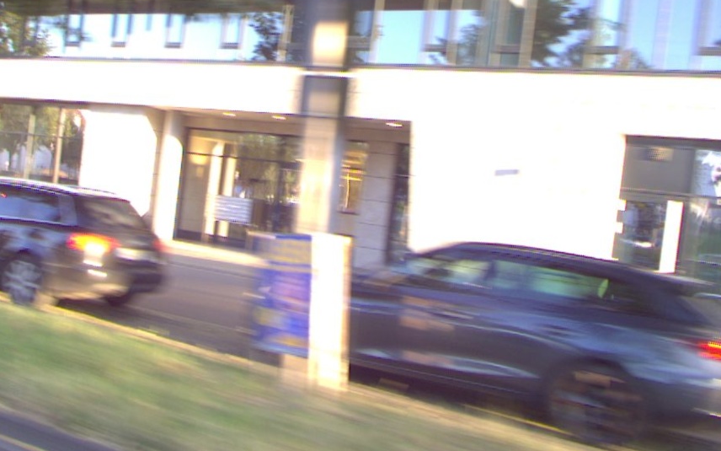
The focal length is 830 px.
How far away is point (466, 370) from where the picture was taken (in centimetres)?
711

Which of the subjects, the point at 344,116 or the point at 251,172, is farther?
the point at 251,172

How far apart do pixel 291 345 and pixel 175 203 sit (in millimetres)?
19573

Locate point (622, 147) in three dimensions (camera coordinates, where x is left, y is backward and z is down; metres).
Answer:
(-5.31, -17.71, -1.54)

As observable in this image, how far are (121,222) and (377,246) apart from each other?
43.0ft

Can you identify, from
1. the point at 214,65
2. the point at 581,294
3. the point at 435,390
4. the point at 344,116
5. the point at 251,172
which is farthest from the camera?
the point at 251,172

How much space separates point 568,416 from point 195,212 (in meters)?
20.6

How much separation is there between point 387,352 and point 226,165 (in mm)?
19404

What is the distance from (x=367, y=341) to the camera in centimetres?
751

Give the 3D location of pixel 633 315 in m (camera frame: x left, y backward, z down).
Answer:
(-2.11, -6.75, 0.68)

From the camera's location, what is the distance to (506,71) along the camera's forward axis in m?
18.8

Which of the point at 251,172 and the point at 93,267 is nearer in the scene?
the point at 93,267

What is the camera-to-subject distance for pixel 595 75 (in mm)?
18031

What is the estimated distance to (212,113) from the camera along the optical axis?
2305cm

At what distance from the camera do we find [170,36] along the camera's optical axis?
76.0 ft

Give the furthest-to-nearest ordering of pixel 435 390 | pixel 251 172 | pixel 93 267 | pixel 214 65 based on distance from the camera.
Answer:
1. pixel 251 172
2. pixel 214 65
3. pixel 93 267
4. pixel 435 390

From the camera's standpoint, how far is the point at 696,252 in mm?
17324

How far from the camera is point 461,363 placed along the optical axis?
713 centimetres

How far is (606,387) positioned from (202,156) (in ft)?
68.1

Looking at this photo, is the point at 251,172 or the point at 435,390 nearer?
the point at 435,390

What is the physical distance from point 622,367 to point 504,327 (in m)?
0.93

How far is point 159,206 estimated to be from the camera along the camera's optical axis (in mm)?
23579

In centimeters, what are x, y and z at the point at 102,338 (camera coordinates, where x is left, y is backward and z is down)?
(232, -728, 98)
